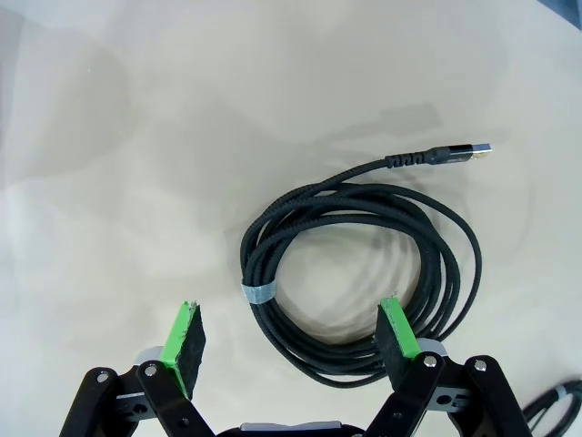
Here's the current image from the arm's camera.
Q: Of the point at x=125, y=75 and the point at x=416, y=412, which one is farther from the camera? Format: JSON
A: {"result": "point at x=125, y=75"}
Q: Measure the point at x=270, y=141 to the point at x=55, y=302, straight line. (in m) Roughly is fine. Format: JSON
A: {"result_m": 0.19}
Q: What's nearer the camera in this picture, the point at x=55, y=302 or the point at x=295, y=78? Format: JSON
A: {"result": "point at x=295, y=78"}
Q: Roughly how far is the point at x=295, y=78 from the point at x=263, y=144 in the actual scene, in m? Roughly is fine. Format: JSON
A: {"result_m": 0.04}
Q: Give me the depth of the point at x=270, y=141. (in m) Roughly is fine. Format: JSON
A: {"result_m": 0.17}
